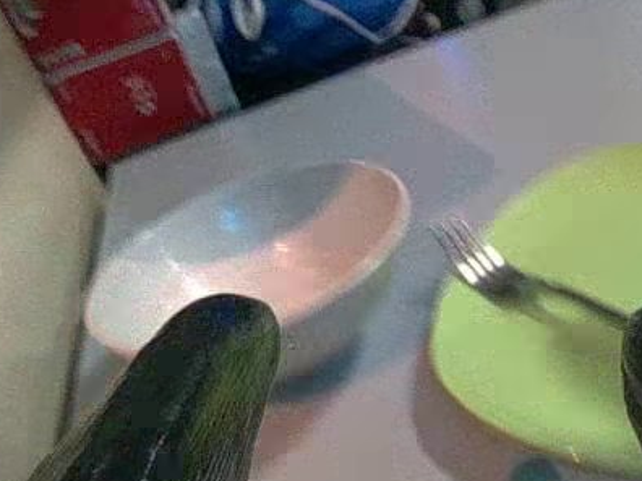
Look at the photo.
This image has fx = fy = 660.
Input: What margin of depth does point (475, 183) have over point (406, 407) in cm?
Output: 14.4 centimeters
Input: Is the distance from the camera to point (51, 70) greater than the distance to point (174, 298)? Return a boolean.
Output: true
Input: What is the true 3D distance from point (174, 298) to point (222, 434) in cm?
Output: 28.4 centimeters
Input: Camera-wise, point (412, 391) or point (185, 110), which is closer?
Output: point (412, 391)
